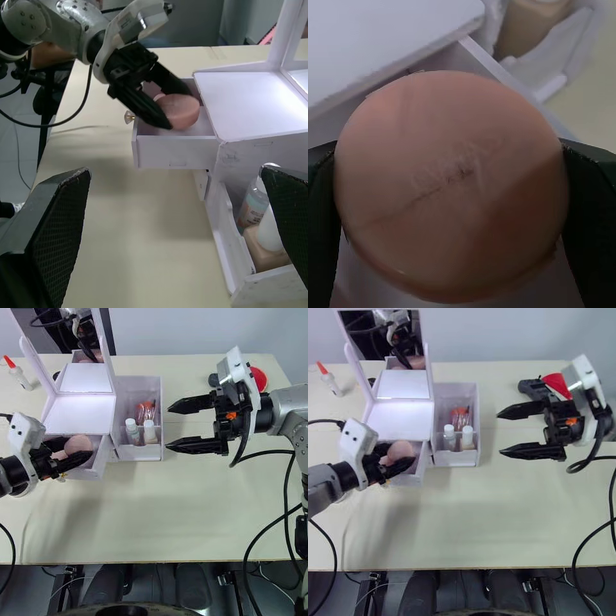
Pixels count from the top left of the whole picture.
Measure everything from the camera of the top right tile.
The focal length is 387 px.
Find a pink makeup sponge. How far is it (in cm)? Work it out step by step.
Pixel: (449, 180)
Opposite edges: (334, 187), (567, 187)
Apparent span = 567 − 334 = 233 px
Physical span ≈ 5.0 cm
Depth = focal length × physical span / apparent span = 387 × 5.0 / 233 = 8.3 cm
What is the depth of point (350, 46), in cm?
12.2
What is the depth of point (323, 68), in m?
0.116
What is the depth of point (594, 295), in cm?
7.1
